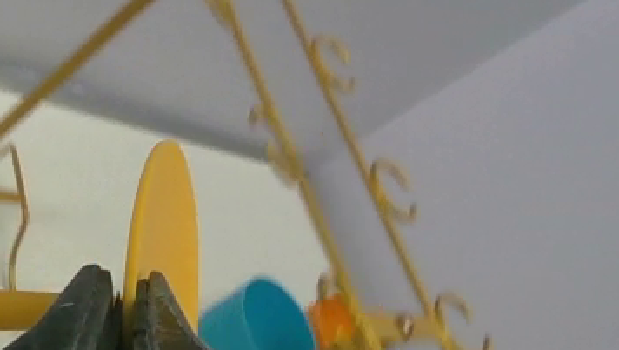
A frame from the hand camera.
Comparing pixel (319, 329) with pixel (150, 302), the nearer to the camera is pixel (150, 302).
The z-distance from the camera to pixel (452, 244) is 41.2in.
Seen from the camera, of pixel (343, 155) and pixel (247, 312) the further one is pixel (343, 155).
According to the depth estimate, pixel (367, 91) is 40.0in from the camera.
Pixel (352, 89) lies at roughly 39.5in from the camera.
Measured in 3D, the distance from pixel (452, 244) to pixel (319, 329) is 17.9in.
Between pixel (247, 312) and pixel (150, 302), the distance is 18.6in.
